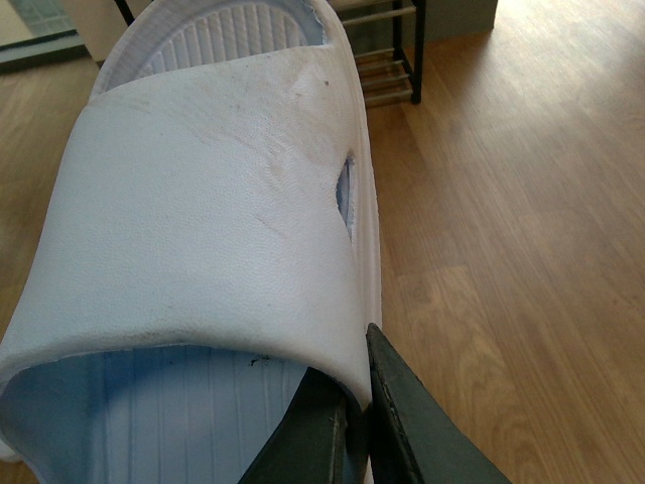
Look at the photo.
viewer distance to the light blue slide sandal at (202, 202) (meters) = 0.08
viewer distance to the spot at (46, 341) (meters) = 0.07
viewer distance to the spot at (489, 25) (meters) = 1.03
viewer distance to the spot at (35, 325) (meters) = 0.07
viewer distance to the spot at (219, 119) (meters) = 0.08
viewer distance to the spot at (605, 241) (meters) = 0.60
